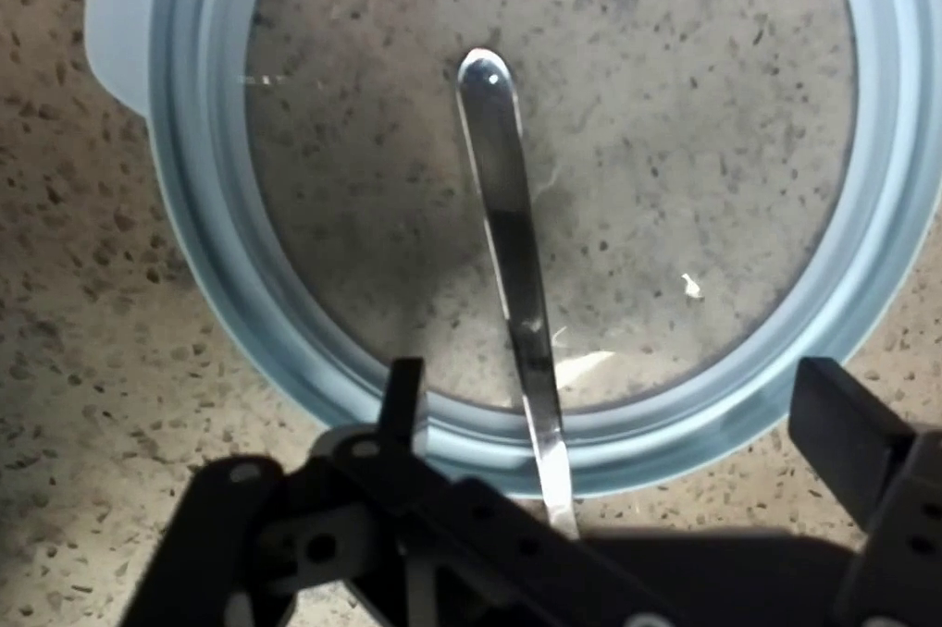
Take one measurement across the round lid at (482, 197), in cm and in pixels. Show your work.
Real size ~ 14.8 cm
Endpoints: (264, 197), (836, 197)
Size in pixels = 836 - 264 = 572 px
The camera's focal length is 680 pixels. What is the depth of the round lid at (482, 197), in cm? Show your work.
Distance = focal length * real size / size in pixels = 680 * 14.8 / 572 = 17.6 cm
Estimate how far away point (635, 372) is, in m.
0.187
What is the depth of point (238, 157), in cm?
15.5
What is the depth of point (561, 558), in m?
0.083
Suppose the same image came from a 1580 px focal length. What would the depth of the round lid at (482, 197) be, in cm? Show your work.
Distance = focal length * real size / size in pixels = 1580 * 14.8 / 572 = 40.9 cm
